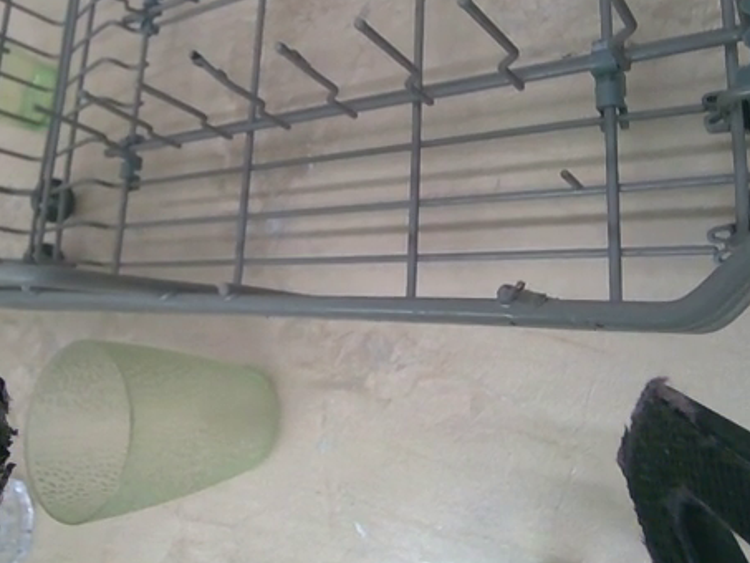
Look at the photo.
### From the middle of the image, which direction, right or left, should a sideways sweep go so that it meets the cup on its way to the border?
Left

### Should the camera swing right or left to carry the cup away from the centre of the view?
Right

